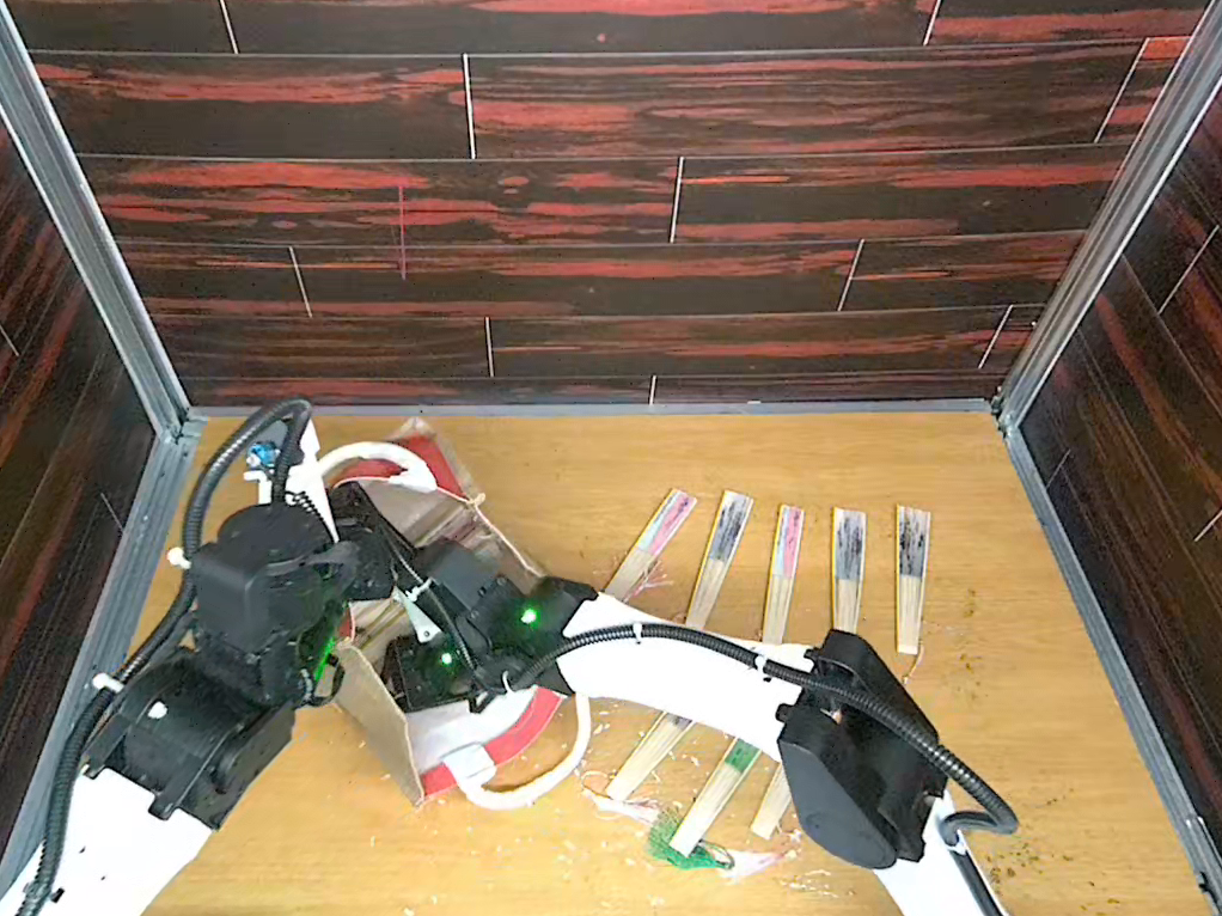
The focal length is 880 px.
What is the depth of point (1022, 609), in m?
1.021
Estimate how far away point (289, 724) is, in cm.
50.3
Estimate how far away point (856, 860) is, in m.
0.551
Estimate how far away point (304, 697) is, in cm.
53.4
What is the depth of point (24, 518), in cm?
92.3
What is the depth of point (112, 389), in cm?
112.2
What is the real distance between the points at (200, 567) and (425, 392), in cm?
79.6
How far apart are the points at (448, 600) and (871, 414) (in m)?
0.768
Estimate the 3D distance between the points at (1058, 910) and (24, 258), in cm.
121.8
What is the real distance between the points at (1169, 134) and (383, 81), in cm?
82.3
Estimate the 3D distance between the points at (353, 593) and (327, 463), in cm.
20.4
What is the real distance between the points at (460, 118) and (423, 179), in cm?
8.1
